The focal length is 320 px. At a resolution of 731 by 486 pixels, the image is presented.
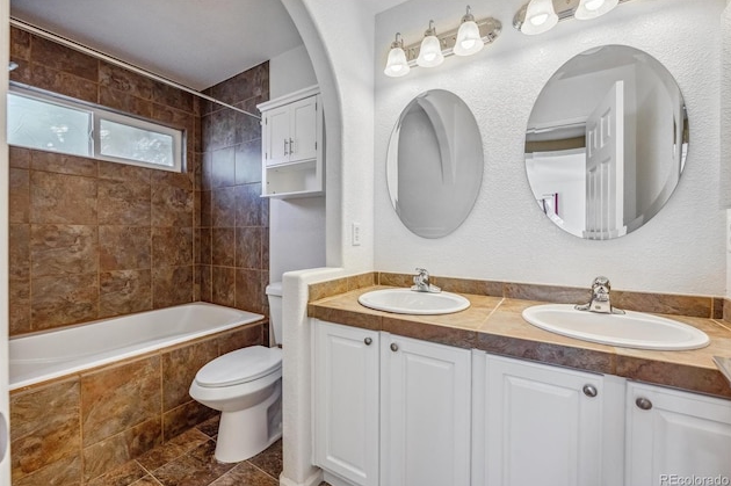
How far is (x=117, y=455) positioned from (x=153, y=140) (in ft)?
7.62

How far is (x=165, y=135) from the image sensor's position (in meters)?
2.82

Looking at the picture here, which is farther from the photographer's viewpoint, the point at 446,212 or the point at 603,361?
the point at 446,212

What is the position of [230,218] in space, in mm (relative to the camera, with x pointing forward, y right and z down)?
(2779, -1176, -214)

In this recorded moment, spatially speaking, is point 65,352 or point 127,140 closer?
point 65,352

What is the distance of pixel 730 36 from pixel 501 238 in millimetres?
1013

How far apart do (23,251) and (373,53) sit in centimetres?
251

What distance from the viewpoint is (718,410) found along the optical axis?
0.79 meters

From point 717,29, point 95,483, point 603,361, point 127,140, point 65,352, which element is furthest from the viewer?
point 127,140

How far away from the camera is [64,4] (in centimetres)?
185

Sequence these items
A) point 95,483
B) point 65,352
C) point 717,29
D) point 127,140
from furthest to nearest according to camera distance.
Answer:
1. point 127,140
2. point 65,352
3. point 95,483
4. point 717,29

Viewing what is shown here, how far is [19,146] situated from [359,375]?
253 centimetres

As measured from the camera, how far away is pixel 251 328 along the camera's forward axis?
7.65 ft

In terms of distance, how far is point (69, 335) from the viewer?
217 cm

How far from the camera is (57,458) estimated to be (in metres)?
1.44

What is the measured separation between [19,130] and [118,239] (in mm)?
876

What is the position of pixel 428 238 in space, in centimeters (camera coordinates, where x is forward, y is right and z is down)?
(175, 34, -3)

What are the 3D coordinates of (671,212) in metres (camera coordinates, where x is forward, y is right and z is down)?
(1.24, 1.17, -0.12)

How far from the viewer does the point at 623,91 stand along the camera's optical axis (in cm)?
132

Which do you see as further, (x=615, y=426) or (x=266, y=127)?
(x=266, y=127)

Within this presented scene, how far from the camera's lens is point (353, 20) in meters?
1.71

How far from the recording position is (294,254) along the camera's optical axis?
2.39 meters

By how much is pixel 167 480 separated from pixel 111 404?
1.54 ft
